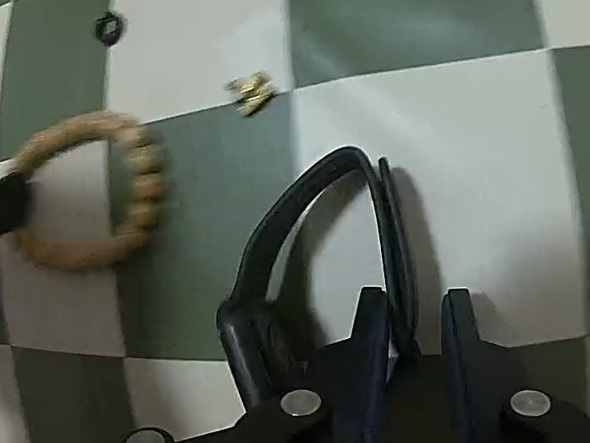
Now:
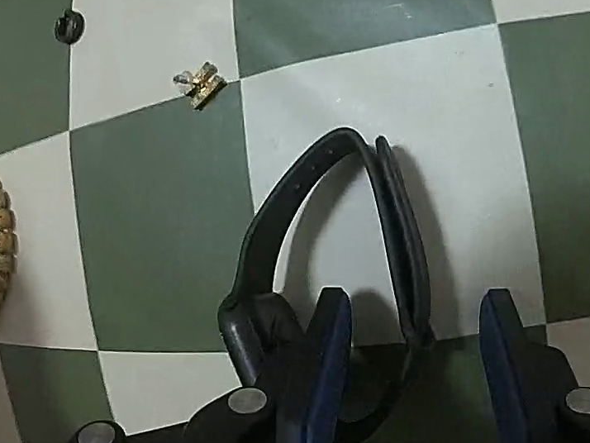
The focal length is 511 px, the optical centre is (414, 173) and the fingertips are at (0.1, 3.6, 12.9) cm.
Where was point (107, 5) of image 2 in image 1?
[151, 8]
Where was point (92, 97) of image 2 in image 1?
[132, 100]
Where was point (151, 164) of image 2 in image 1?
[195, 170]
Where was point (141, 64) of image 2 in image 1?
[187, 70]
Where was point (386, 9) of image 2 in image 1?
[440, 29]
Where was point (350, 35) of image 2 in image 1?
[406, 52]
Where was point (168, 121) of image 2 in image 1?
[216, 127]
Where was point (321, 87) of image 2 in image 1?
[376, 102]
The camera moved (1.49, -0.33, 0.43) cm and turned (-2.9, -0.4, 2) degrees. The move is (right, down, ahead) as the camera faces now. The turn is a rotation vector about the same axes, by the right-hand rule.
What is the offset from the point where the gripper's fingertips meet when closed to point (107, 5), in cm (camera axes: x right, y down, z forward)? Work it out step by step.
Match in image 1: (151, 8)
Lens distortion: too large to triangulate
Depth: about 15.6 cm
Right of the camera: about -11.3 cm
Down from the camera: about -6.2 cm
Offset = (right, down, depth) - fingertips = (-11.3, -6.2, 15.6) - (0.1, 3.6, 12.9) = (-11.4, -9.8, 2.7) cm
Is that point where the fingertips would close? no
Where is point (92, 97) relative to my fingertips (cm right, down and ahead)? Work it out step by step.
Match in image 1: (132, 100)
Lens distortion: too large to triangulate
Depth: about 15.5 cm
Right of the camera: about -11.5 cm
Down from the camera: about -2.7 cm
Offset = (right, down, depth) - fingertips = (-11.5, -2.7, 15.5) - (0.1, 3.6, 12.9) = (-11.6, -6.3, 2.6) cm
Is that point where the fingertips would close? no
